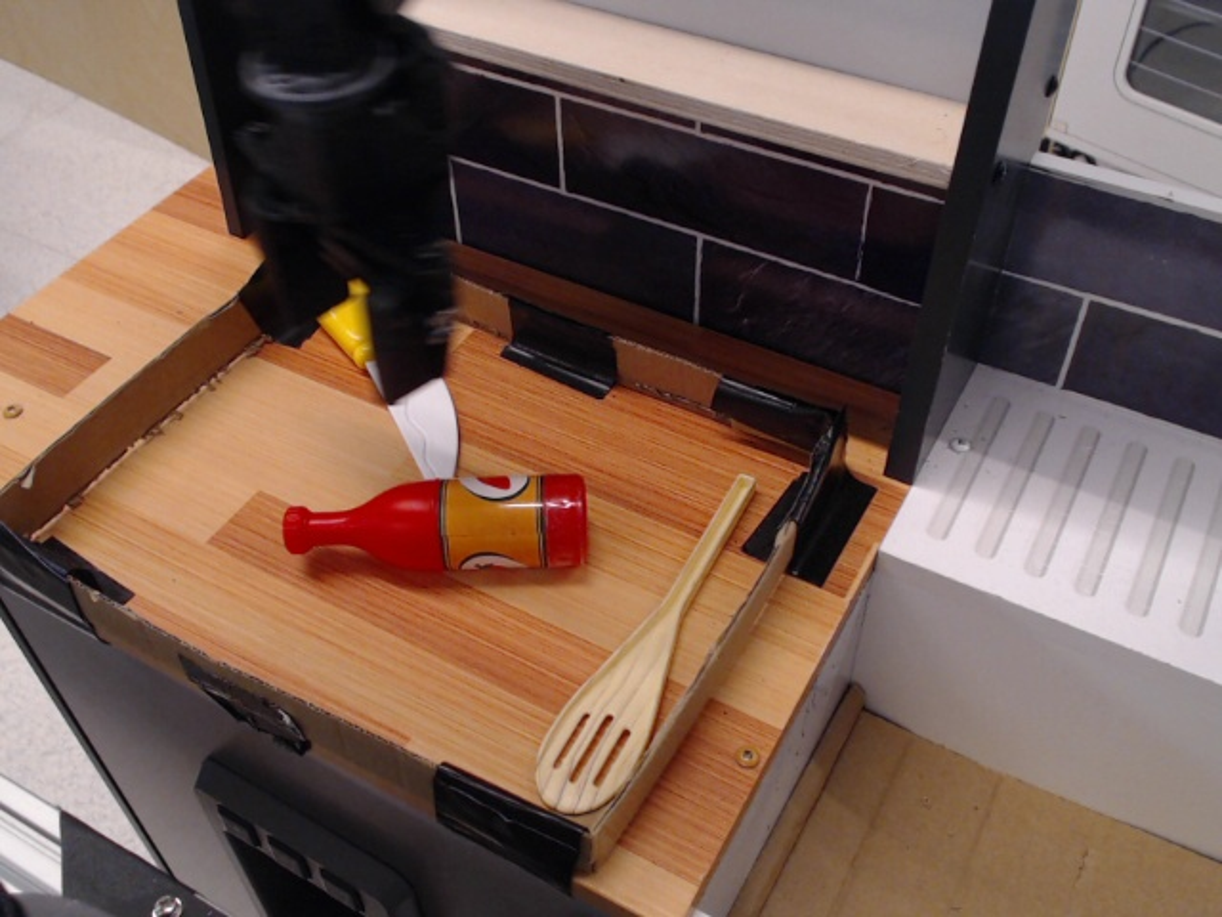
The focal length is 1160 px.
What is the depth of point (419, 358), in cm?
38.5
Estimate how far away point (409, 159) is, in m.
0.358
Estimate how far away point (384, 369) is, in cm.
37.7
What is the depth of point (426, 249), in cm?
34.3
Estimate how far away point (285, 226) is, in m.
0.390
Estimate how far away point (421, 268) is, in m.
0.338
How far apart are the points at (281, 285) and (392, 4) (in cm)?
11.7
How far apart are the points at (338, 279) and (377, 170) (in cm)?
7.8
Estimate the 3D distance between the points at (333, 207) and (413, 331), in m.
0.044
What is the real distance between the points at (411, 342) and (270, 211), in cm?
7.1
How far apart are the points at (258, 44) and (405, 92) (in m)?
0.044
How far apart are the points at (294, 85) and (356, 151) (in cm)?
2.8
